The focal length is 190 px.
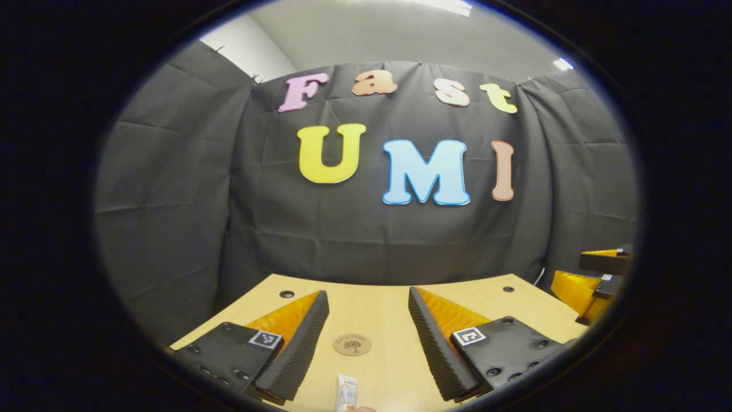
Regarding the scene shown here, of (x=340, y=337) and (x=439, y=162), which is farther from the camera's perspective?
(x=439, y=162)

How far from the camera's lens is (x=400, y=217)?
2.730 feet

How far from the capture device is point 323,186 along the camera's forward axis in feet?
2.839

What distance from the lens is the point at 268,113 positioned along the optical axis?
87.4 centimetres

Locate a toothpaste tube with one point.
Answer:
(347, 396)

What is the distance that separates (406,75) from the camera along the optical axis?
80.3 centimetres

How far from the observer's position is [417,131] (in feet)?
2.670

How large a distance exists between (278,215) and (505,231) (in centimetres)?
121.3

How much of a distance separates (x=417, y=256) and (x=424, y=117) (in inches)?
31.50

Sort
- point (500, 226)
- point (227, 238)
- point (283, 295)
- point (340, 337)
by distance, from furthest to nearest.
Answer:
1. point (227, 238)
2. point (500, 226)
3. point (283, 295)
4. point (340, 337)

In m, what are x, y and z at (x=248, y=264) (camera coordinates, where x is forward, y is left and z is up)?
(0.890, 0.717, -0.380)

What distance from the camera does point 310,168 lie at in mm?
863

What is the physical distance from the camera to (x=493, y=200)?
2.507 ft

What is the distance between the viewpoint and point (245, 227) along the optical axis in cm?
89.1

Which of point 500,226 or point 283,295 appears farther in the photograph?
point 500,226

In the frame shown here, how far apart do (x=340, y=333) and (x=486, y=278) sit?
2.426ft

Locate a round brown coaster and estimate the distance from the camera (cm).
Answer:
(351,344), 33.2 cm

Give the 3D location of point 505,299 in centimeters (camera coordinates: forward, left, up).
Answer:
(47.1, -54.2, -40.3)

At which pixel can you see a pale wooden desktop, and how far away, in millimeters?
(377,304), 568 millimeters

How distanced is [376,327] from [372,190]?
644 mm
